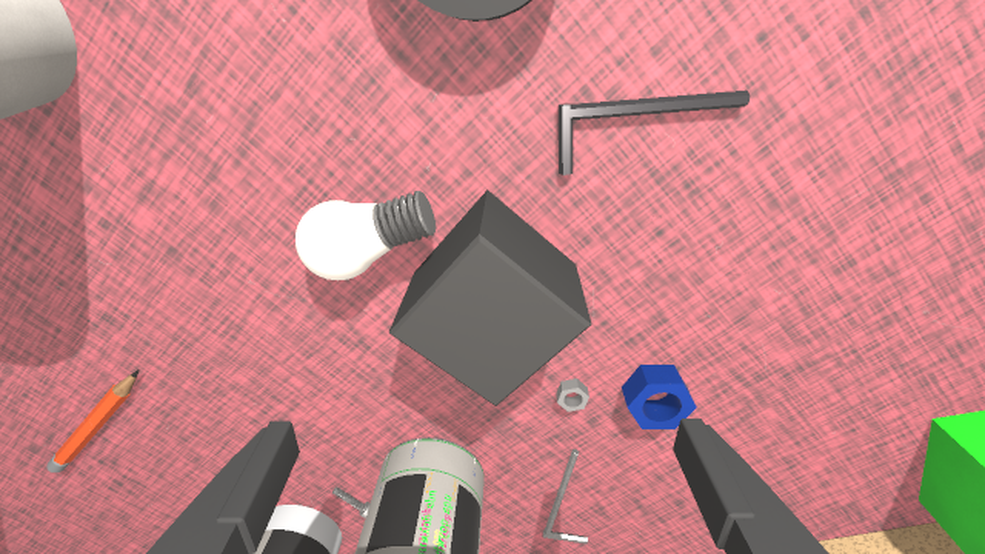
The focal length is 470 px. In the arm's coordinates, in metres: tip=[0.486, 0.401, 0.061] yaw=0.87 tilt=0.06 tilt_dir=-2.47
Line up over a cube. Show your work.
Cube: at (493, 302)
Going straight down, the gripper lands at: (494, 333)
Offset right in the image ≈ 0.000 m
Offset up in the image ≈ 0.011 m
Image right, in the arm's axes = (cos(yaw), sin(yaw)) = (cos(0.87), sin(0.87)) = (0.645, 0.764)
Image up, in the arm's axes = (-sin(yaw), cos(yaw)) = (-0.764, 0.645)
Move = offset right × image right + offset up × image up = 0.000 × (0.645, 0.764) + 0.011 × (-0.764, 0.645) = (-0.008, 0.007) m
Goal = tip + move = (0.486, 0.401) + (-0.008, 0.007) = (0.478, 0.408) m
Distance to move = √((-0.008)² + 0.007²) = 0.011 m
Lined up before moving (within 0.02 m)? 0.011 < 0.02, so yes
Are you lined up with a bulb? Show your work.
Bulb: at (359, 233)
Going straight down, the gripper lands at: (494, 333)
Offset right in the image ≈ -0.048 m
Offset up in the image ≈ 0.024 m
Image right, in the arm's axes = (cos(yaw), sin(yaw)) = (cos(0.87), sin(0.87)) = (0.645, 0.764)
Image up, in the arm's axes = (-sin(yaw), cos(yaw)) = (-0.764, 0.645)
Move = offset right × image right + offset up × image up = -0.048 × (0.645, 0.764) + 0.024 × (-0.764, 0.645) = (-0.049, -0.021) m
Goal = tip + move = (0.486, 0.401) + (-0.049, -0.021) = (0.437, 0.380) m
Distance to move = √((-0.049)² + (-0.021)²) = 0.053 m
Lined up (within 0.02 m)? 0.053 ≥ 0.02, so no
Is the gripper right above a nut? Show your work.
Nut: at (576, 400)
Going straight down, the gripper lands at: (494, 333)
Offset right in the image ≈ 0.037 m
Offset up in the image ≈ -0.066 m
Image right, in the arm's axes = (cos(yaw), sin(yaw)) = (cos(0.87), sin(0.87)) = (0.645, 0.764)
Image up, in the arm's axes = (-sin(yaw), cos(yaw)) = (-0.764, 0.645)
Move = offset right × image right + offset up × image up = 0.037 × (0.645, 0.764) + (-0.066) × (-0.764, 0.645) = (0.074, -0.014) m
Goal = tip + move = (0.486, 0.401) + (0.074, -0.014) = (0.560, 0.387) m
Distance to move = √(0.074² + (-0.014)²) = 0.075 m
Lined up (within 0.02 m)? 0.075 ≥ 0.02, so no
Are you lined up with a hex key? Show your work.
Hex key: at (634, 108)
Going straight down, the gripper lands at: (494, 333)
Offset right in the image ≈ 0.045 m
Offset up in the image ≈ 0.063 m
Image right, in the arm's axes = (cos(yaw), sin(yaw)) = (cos(0.87), sin(0.87)) = (0.645, 0.764)
Image up, in the arm's axes = (-sin(yaw), cos(yaw)) = (-0.764, 0.645)
Move = offset right × image right + offset up × image up = 0.045 × (0.645, 0.764) + 0.063 × (-0.764, 0.645) = (-0.019, 0.075) m
Goal = tip + move = (0.486, 0.401) + (-0.019, 0.075) = (0.467, 0.476) m
Distance to move = √((-0.019)² + 0.075²) = 0.077 m
Lined up (within 0.02 m)? 0.077 ≥ 0.02, so no
